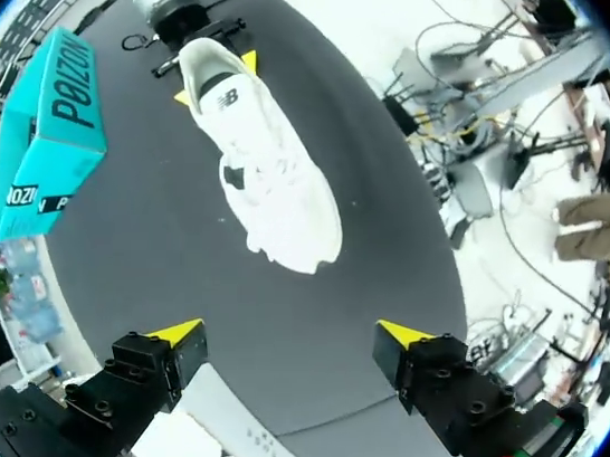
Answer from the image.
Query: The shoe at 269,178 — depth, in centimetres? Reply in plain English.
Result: From the lens, the shoe at 269,178 is about 20.6 centimetres away.
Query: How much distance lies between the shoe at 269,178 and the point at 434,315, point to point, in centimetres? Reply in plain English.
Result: Measured point to point, the shoe at 269,178 and the point at 434,315 are 29.9 centimetres apart.
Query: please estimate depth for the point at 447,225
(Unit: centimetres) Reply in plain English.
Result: From where the picture was taken, the point at 447,225 is about 95.0 centimetres away.
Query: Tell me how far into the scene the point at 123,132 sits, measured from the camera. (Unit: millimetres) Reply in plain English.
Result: The estimated depth of the point at 123,132 from the camera is 282 millimetres.
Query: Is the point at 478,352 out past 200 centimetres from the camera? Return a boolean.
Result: false
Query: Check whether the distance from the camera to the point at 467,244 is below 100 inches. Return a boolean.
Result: true
